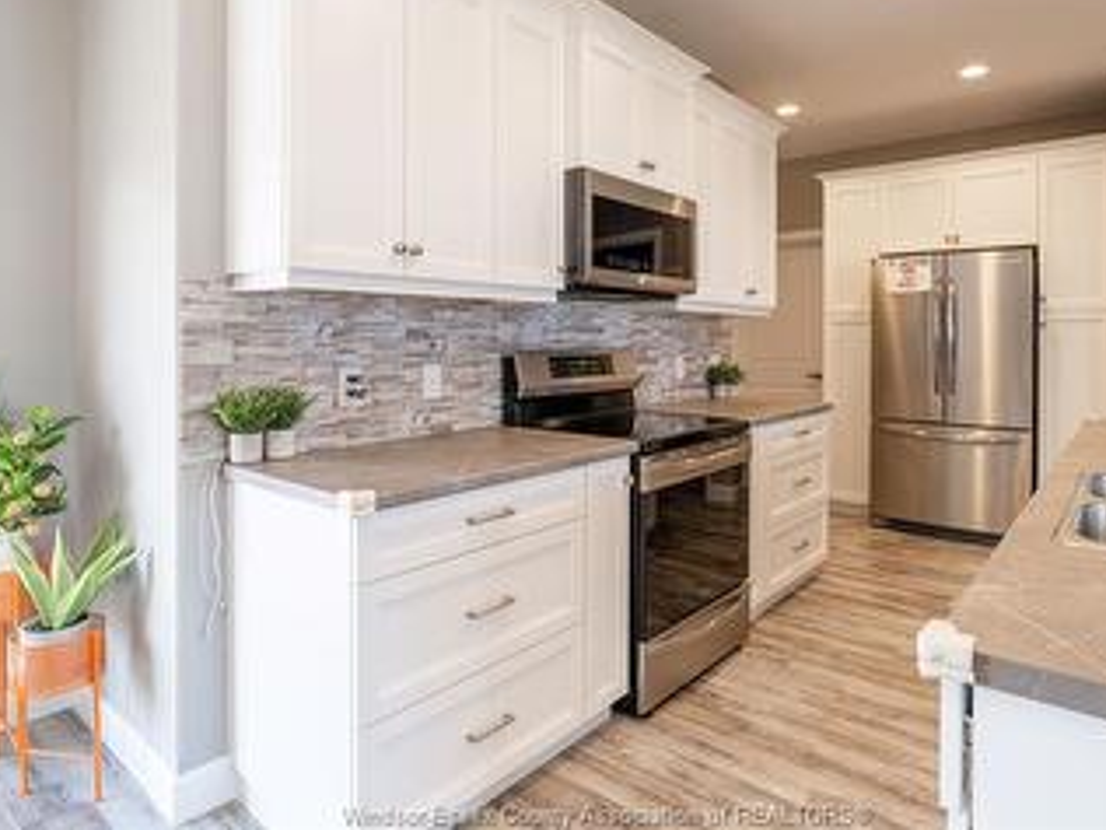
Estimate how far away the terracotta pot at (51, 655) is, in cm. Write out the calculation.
Endpoints: (7, 658), (104, 658)
True span ≈ 25.4 cm
Span in pixels = 104 - 7 = 97 px
Focal length ≈ 730 px
Depth = focal length · true span / span in pixels = 730 · 25.4 / 97 = 191.2 cm
